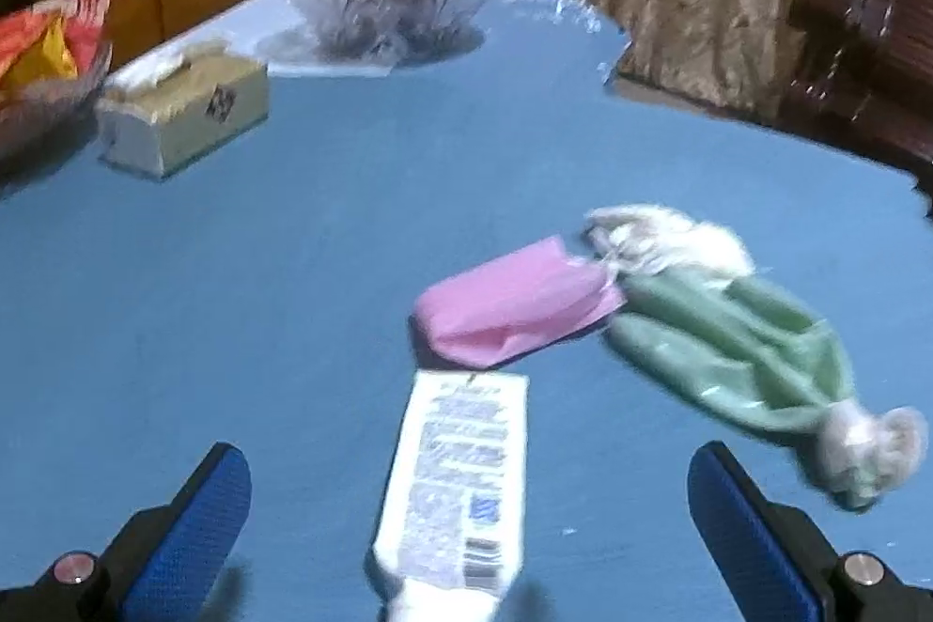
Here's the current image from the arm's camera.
**Given the pink face mask located at column 531, row 297 and the tissue box located at column 171, row 106, return the one farther from the camera.**
The tissue box

**What does the pink face mask located at column 531, row 297 measure lengthwise?**
Approximately 81 mm

**To pick up the pink face mask located at column 531, row 297, how wide is it across?**
Approximately 42 mm

**How much is the distance from the tissue box located at column 171, row 106 to the pink face mask located at column 531, row 297?**
Approximately 288 mm

